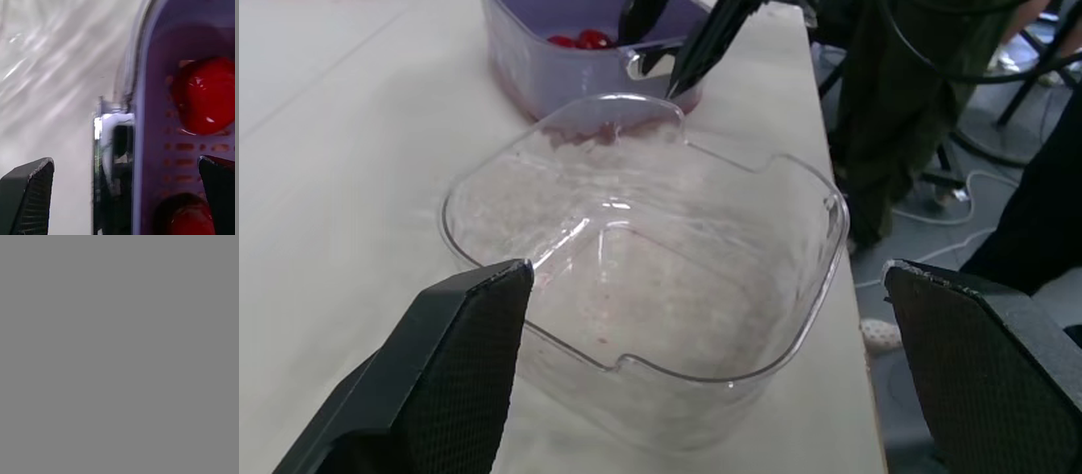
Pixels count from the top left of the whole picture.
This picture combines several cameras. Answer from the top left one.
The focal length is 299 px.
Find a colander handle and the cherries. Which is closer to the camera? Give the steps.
Colander handle: pixel (111, 187), depth ≈ 8.2 cm
Cherries: pixel (211, 92), depth ≈ 12.2 cm
Compare the depths: 8.2 < 12.2
Closer: colander handle
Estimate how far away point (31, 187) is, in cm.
7.9
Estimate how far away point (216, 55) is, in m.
0.138
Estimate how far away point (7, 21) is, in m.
0.144
